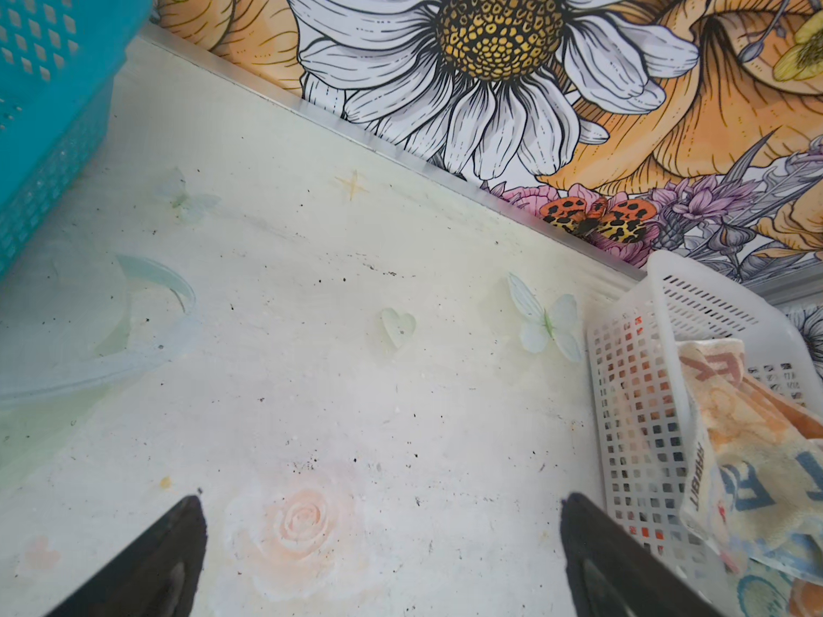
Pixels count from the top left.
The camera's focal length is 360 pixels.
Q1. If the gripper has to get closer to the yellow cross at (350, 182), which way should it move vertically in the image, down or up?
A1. up

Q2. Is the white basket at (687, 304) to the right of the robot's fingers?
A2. yes

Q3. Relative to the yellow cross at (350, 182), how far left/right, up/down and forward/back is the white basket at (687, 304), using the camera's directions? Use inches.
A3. 14.2 in to the right; 4.3 in down; 1.6 in forward

